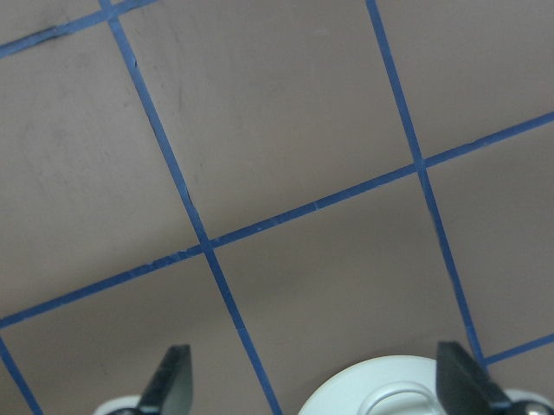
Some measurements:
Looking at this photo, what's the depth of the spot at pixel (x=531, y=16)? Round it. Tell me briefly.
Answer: I'd estimate 40 centimetres.
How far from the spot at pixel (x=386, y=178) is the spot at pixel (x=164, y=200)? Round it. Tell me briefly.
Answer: 23 centimetres or so.
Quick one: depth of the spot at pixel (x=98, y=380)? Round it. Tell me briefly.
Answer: I'd estimate 43 centimetres.
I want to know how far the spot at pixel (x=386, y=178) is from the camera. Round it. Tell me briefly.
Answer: 42 centimetres.
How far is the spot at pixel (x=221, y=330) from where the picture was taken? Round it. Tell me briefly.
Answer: 43 centimetres or so.
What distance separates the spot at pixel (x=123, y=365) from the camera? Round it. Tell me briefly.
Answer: Roughly 43 centimetres from the viewpoint.
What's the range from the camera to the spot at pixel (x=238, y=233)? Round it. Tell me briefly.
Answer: The spot at pixel (x=238, y=233) sits about 41 centimetres away.
